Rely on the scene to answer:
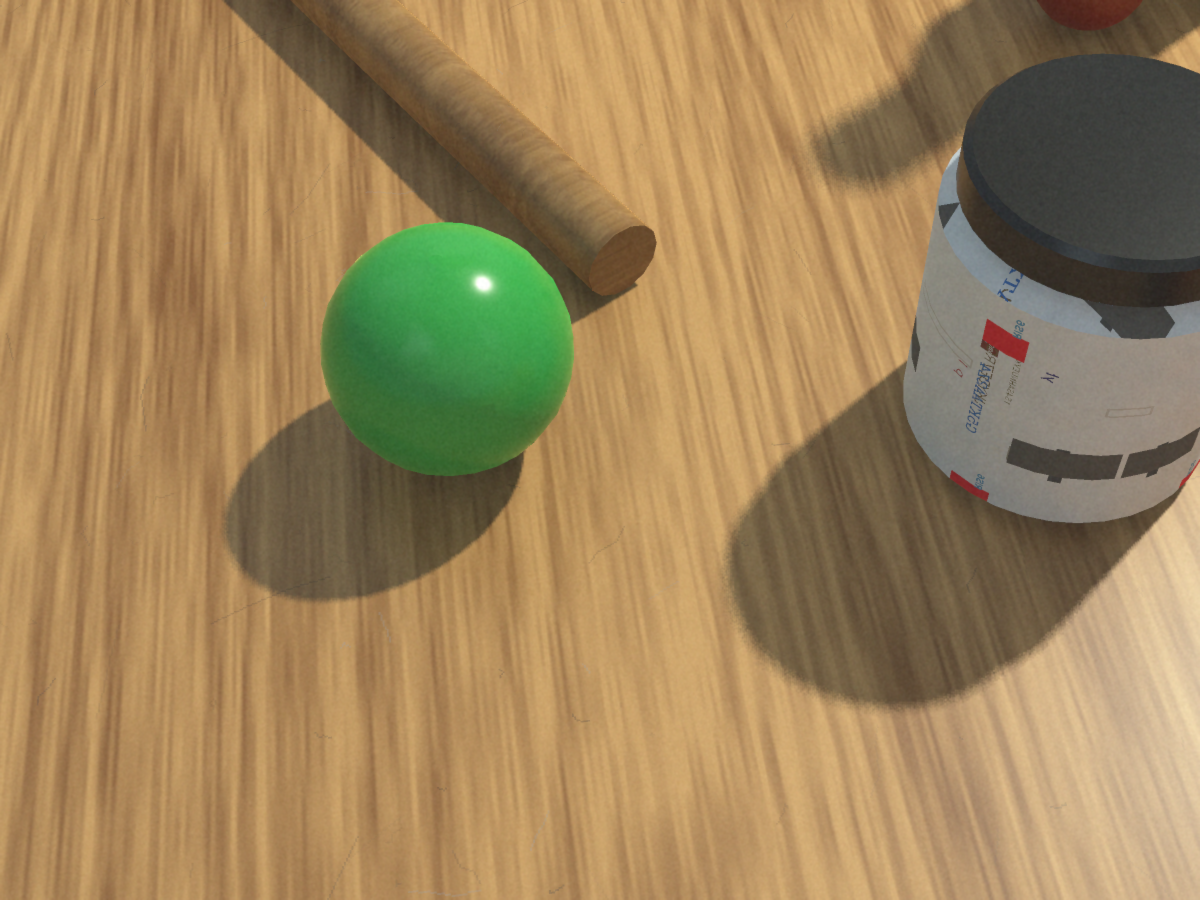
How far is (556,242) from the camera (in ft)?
1.616

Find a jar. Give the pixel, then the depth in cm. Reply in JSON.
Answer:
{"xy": [1066, 293], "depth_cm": 38.1}

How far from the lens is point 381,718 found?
411 millimetres

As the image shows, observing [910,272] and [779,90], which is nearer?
[910,272]

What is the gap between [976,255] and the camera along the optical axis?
0.395 meters

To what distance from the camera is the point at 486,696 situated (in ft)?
1.359

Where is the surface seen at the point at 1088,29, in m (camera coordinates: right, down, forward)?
(0.165, -0.142, 0.564)

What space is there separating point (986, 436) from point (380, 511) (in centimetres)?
16.1

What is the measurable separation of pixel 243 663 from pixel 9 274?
166mm

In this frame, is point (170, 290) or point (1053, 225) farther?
point (170, 290)

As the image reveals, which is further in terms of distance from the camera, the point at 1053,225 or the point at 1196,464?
the point at 1196,464

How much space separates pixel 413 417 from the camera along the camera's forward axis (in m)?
0.415

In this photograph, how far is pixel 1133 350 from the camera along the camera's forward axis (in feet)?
1.260

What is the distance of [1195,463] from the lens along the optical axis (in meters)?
0.440

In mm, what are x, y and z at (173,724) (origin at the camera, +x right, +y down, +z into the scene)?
(-105, 68, 411)

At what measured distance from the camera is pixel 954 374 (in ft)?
1.382

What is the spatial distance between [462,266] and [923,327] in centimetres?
12.0

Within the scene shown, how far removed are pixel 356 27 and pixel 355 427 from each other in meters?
0.179
